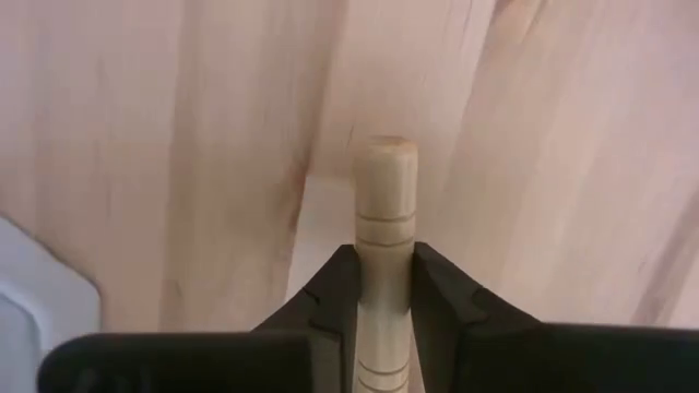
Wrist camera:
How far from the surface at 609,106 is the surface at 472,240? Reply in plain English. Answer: The surface at 609,106 lies at a distance from the surface at 472,240 of about 61 mm.
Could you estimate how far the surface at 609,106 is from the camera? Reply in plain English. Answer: The z-distance from the camera to the surface at 609,106 is 112 mm.
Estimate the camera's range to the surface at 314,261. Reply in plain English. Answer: The surface at 314,261 lies at roughly 126 mm from the camera.
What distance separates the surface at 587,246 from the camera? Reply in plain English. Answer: The distance from the camera to the surface at 587,246 comes out to 124 mm.
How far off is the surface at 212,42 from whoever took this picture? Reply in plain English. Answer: The z-distance from the camera to the surface at 212,42 is 108 mm.
